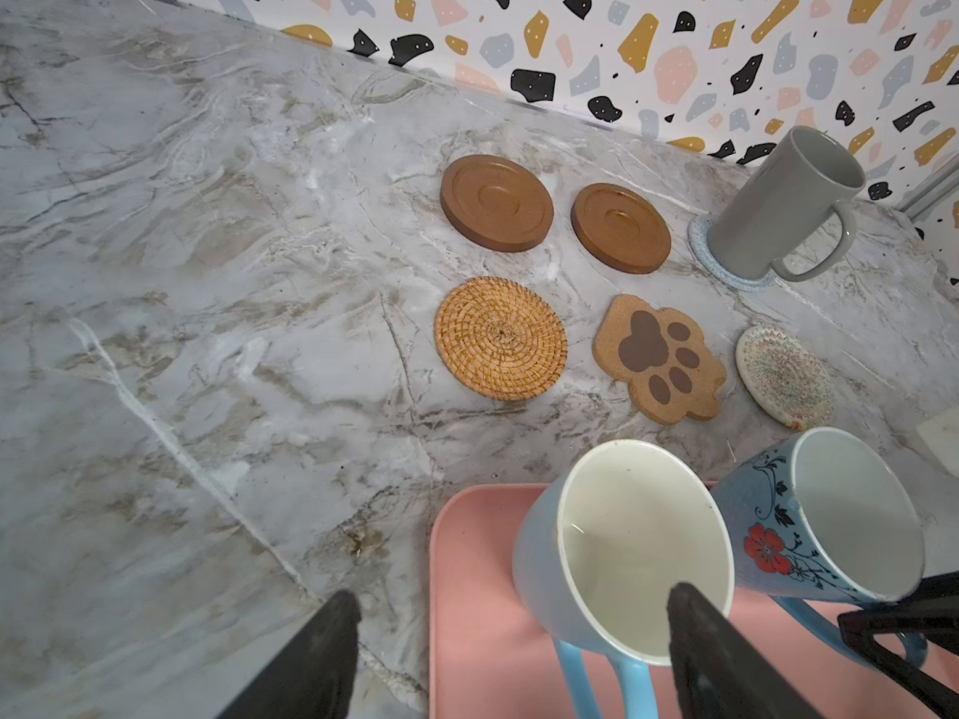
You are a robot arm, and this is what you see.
To get the tall grey mug at column 766, row 212 farther from the gripper, should someone slide it left or right in the camera image?
right
Hooking the cork paw coaster at column 658, row 356 and towing it rightward across the picture would take it which way, toward the centre or away from the centre?
away from the centre
